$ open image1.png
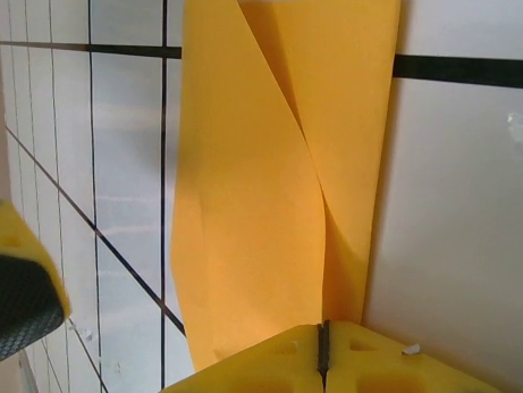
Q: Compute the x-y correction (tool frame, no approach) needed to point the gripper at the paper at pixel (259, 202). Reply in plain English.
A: Needs 0.02 metres to the left and 0.02 metres up to point at the paper at pixel (259, 202).
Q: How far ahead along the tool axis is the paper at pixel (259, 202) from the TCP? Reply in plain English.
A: Something like 0.03 metres.
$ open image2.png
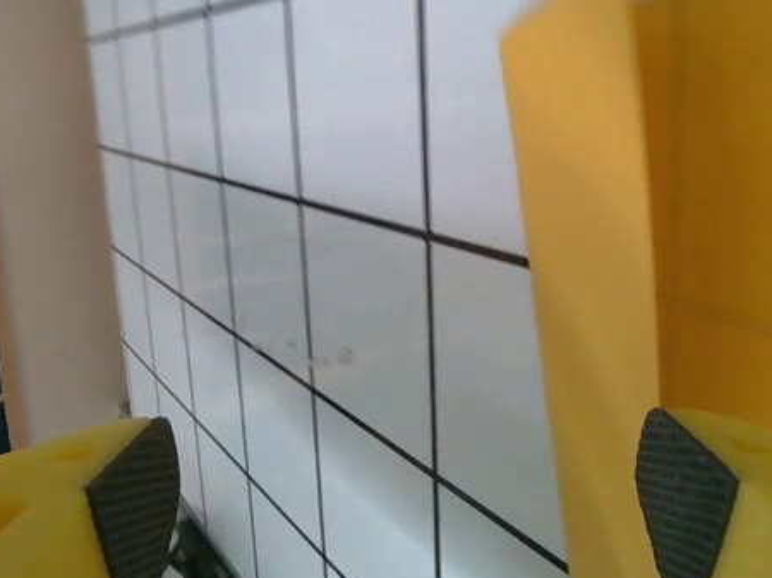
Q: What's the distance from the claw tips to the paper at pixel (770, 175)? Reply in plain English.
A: 0.11 metres away.
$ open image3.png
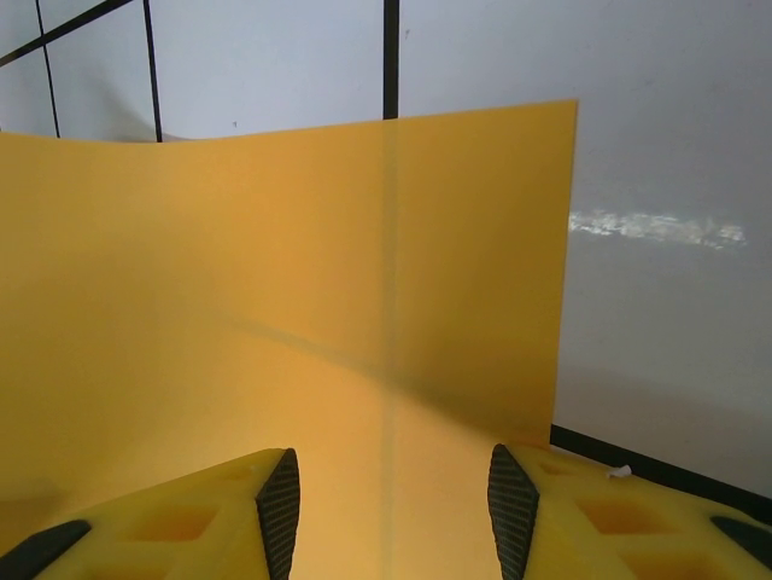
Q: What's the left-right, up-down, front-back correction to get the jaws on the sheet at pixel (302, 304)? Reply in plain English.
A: Approximately 0.02 metres to the left, 0.01 metres up and 0.04 metres forward.
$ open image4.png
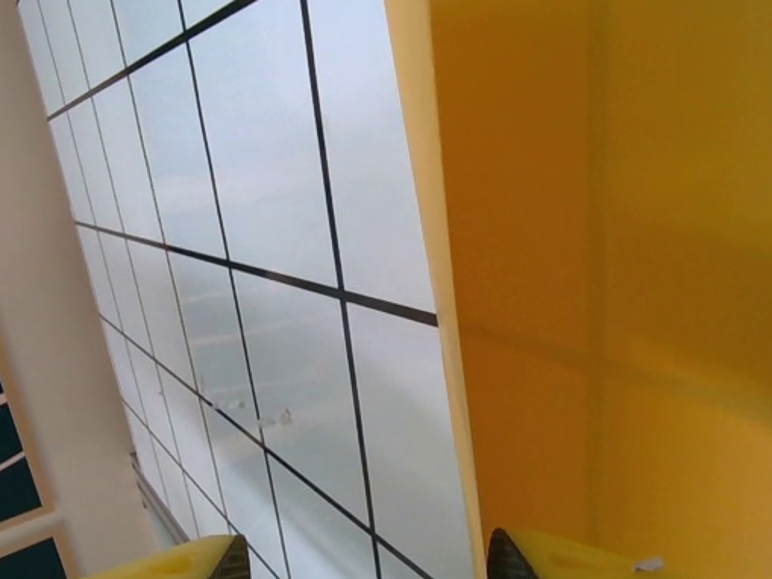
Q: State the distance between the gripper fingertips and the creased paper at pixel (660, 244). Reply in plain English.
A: 0.08 metres.
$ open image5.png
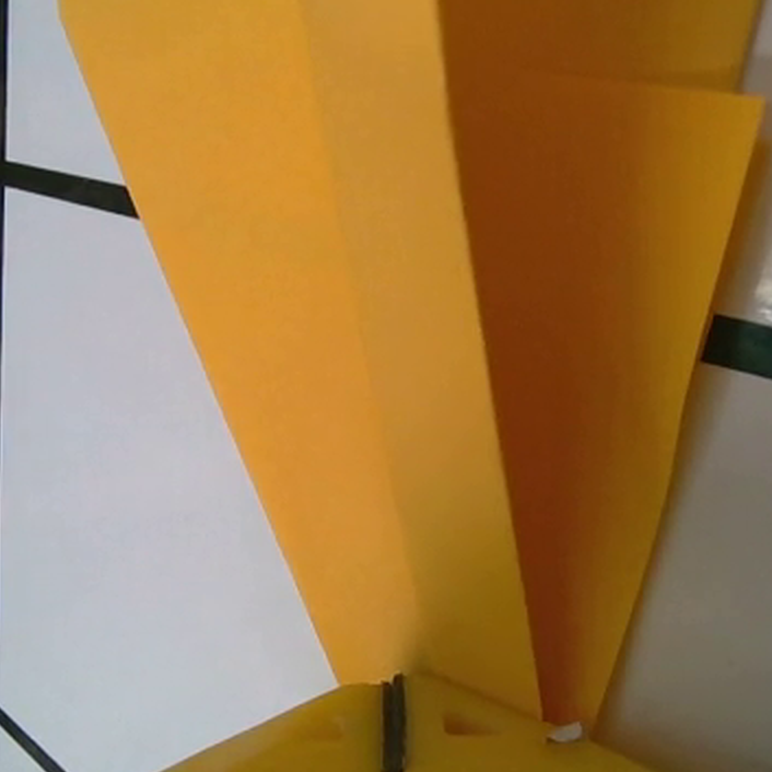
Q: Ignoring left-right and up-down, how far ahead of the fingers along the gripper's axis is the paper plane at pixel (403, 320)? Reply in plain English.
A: 0.01 metres along the approach axis.
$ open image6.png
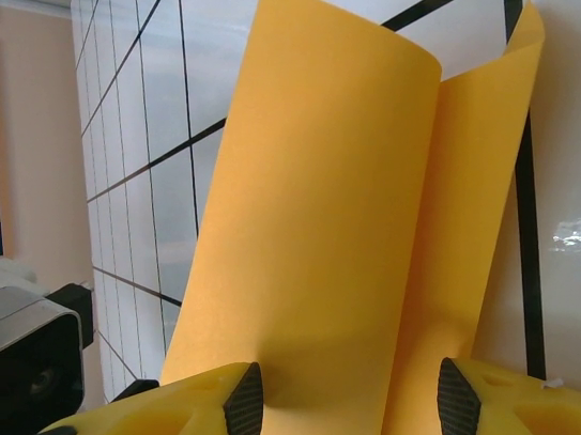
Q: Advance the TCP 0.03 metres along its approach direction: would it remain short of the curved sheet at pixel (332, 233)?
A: no
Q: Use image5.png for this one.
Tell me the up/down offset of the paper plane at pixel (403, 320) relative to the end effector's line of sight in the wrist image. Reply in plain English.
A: The paper plane at pixel (403, 320) is 0.04 metres up.
